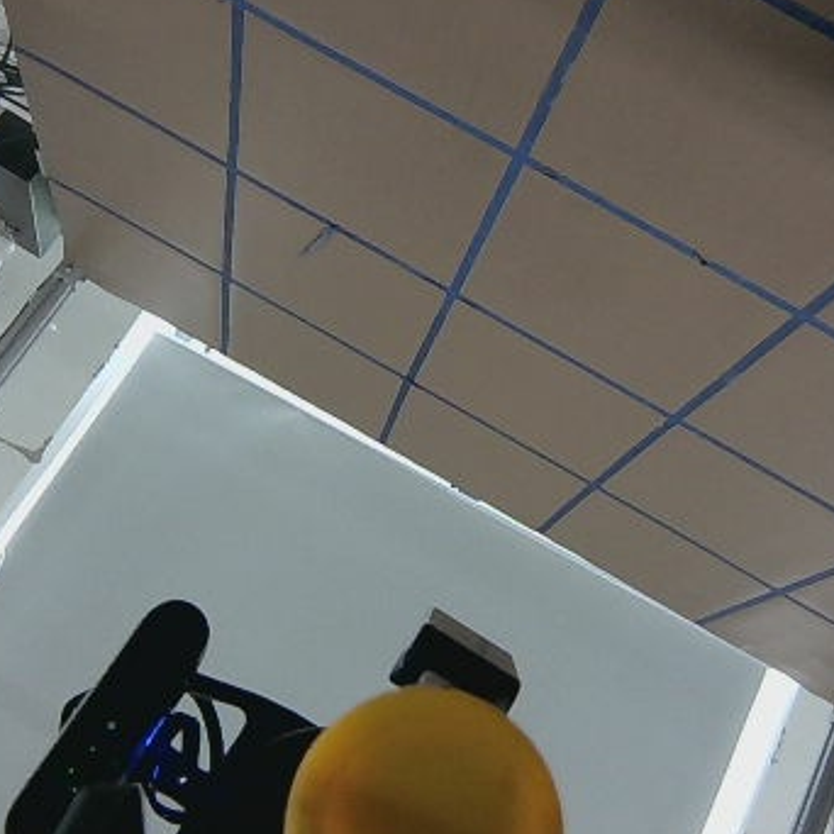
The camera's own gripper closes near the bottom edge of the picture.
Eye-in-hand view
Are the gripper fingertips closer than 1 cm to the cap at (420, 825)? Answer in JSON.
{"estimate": false}

